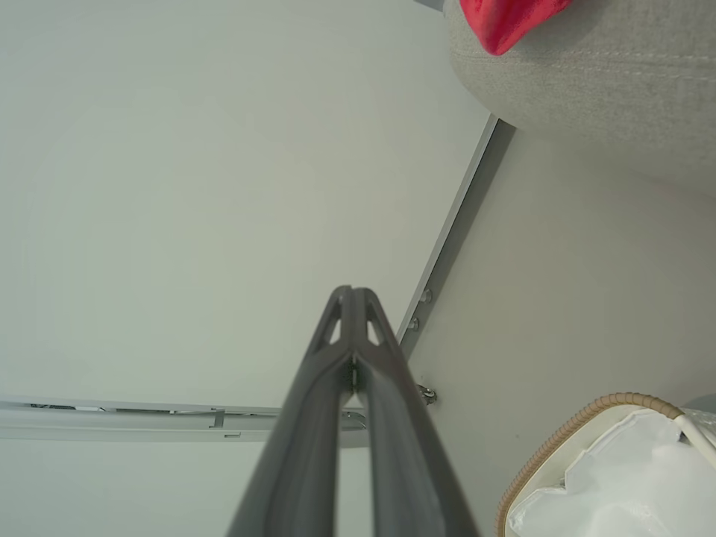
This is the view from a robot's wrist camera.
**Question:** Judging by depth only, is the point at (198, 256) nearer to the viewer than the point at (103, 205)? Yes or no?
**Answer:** No

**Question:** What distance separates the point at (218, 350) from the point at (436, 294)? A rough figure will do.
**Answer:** Approximately 54 cm

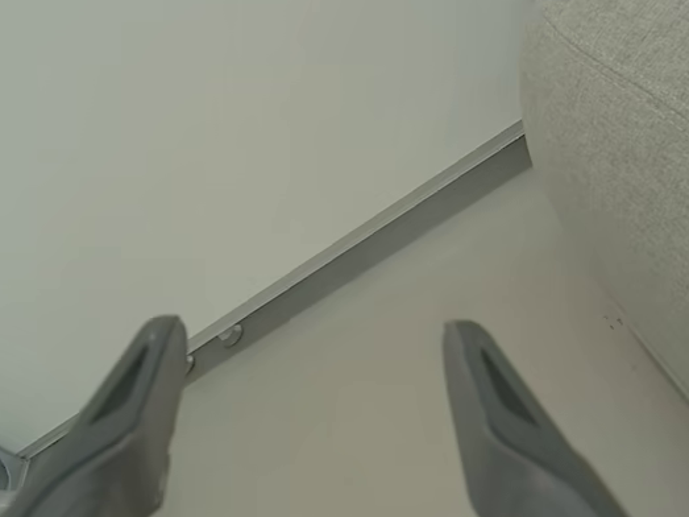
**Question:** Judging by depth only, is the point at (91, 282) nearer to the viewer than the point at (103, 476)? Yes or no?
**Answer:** No

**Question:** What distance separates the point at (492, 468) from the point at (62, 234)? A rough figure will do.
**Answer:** Approximately 74 cm

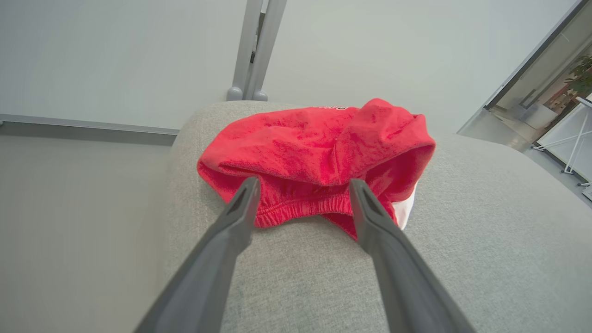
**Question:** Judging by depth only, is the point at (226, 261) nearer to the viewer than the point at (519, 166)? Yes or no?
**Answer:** Yes

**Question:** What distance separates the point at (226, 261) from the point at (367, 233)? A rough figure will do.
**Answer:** Approximately 5 cm

